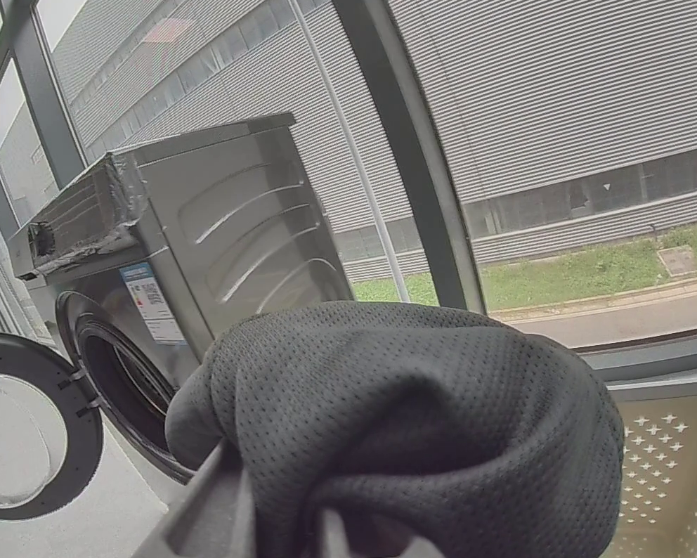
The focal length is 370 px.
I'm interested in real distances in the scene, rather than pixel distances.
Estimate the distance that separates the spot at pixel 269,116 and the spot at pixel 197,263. Roughly 315mm.
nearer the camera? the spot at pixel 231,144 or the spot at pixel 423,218 The spot at pixel 231,144.
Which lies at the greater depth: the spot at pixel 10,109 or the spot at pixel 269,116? The spot at pixel 10,109.
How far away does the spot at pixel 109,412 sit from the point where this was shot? Roughly 720mm.
